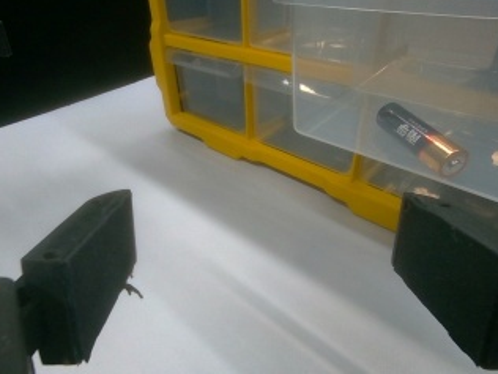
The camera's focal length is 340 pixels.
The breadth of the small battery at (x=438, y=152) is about 1.1 centimetres.
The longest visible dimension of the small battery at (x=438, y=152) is 3.9 centimetres.
